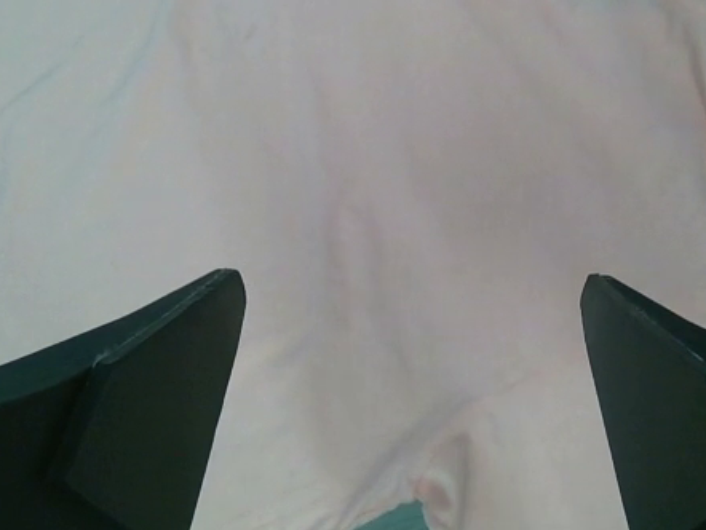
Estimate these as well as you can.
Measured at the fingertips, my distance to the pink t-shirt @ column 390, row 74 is 8.5 inches.
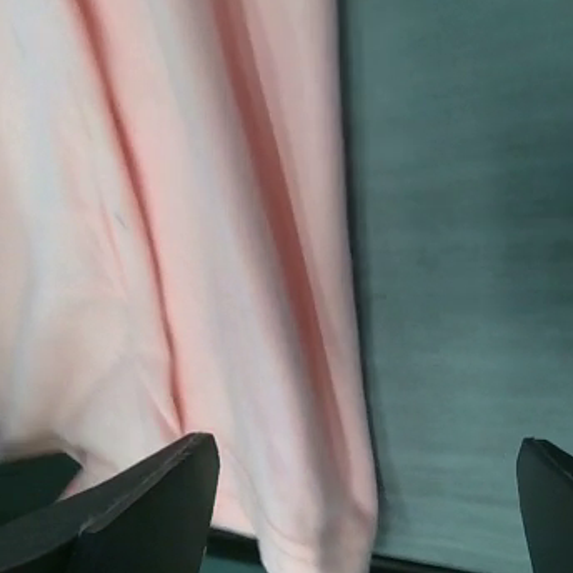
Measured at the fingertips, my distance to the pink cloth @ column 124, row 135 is 5.2 inches.
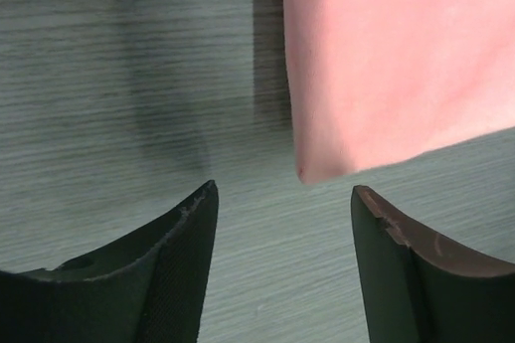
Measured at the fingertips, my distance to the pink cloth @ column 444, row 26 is 3.4 inches.
